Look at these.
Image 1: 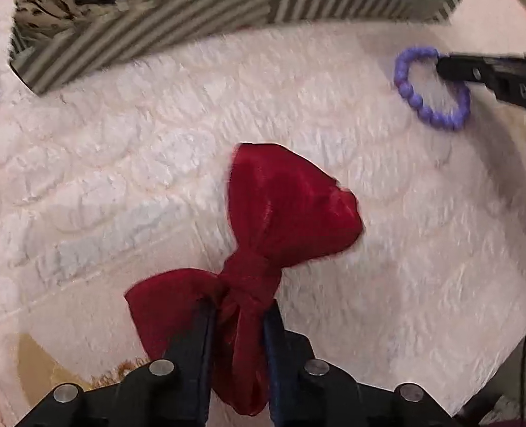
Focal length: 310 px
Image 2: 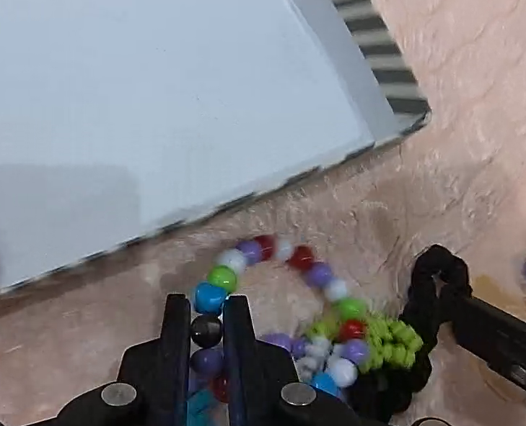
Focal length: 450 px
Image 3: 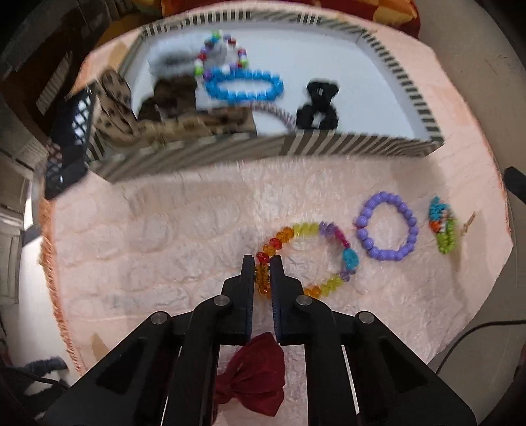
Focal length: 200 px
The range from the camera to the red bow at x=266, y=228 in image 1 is 11 cm.
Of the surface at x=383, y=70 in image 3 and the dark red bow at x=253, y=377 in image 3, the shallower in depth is the dark red bow at x=253, y=377 in image 3.
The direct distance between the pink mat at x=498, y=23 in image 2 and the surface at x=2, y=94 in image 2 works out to 28 cm.
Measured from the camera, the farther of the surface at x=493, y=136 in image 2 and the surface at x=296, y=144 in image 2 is the surface at x=493, y=136 in image 2.
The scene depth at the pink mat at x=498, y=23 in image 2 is 24 cm.
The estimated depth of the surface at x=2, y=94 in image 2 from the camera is 15 cm.
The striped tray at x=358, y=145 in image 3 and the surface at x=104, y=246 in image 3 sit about 22 cm from each other.
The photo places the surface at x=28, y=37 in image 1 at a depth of 12 cm.
